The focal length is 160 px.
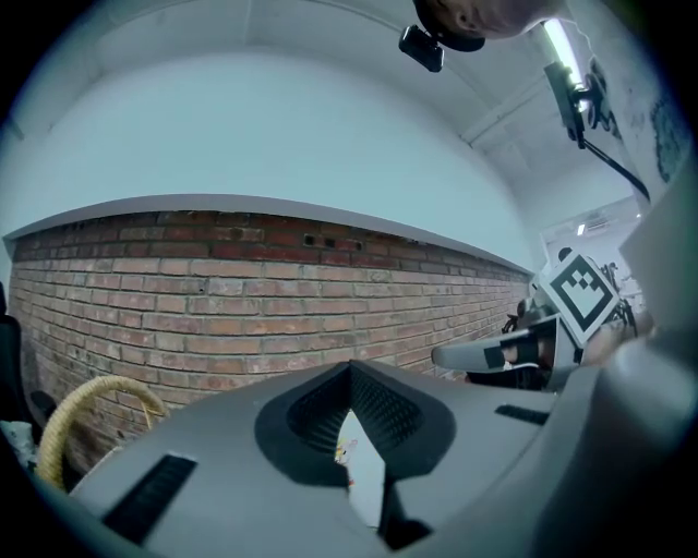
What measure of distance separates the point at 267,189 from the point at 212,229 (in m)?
0.24

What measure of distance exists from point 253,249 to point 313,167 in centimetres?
32.6

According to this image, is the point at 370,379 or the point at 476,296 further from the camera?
the point at 476,296

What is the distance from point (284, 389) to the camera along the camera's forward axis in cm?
6.7

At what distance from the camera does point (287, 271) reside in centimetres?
51.9

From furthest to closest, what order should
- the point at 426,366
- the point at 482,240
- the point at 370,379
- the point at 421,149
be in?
the point at 482,240 → the point at 421,149 → the point at 426,366 → the point at 370,379

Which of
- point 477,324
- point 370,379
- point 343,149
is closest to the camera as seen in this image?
point 370,379

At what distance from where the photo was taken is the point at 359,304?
601 millimetres

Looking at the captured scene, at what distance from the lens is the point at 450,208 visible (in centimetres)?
74.8

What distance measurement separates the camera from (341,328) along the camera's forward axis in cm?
56.0

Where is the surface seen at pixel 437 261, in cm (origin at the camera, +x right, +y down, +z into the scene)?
(49.0, -10.6, 83.0)

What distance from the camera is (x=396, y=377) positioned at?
79 millimetres

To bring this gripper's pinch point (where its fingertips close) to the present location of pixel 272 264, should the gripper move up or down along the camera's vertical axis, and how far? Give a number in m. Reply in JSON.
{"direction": "up", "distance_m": 0.106}

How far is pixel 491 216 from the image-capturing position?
1041mm

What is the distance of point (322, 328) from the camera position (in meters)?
0.53

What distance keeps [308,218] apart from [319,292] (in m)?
0.25

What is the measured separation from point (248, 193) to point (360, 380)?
486mm

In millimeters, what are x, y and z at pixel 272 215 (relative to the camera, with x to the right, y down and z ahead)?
(-264, -228, 523)

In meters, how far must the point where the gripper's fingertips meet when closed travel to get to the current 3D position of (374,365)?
0.01

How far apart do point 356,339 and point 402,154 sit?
34.36 inches

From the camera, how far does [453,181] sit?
0.84m

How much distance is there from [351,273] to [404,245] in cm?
31.2

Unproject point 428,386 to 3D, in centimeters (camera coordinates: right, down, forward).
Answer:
(3.8, 5.0, 6.6)

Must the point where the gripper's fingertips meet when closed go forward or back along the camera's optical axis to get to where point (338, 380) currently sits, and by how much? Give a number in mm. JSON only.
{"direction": "back", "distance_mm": 20}

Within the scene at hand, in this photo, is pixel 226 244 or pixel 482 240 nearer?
pixel 226 244

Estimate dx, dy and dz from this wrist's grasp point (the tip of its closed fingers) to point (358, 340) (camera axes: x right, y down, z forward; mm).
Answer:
(30, 165, 466)
